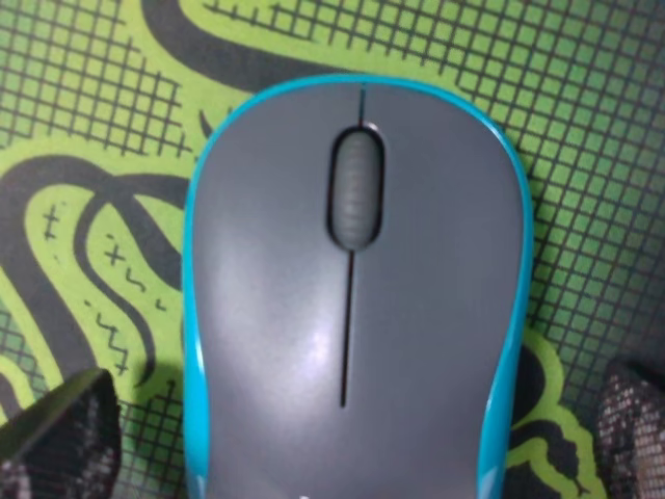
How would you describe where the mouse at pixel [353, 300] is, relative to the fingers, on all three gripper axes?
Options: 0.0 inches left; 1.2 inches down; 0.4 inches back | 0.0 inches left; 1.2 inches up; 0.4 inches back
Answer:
0.0 inches left; 1.2 inches up; 0.4 inches back
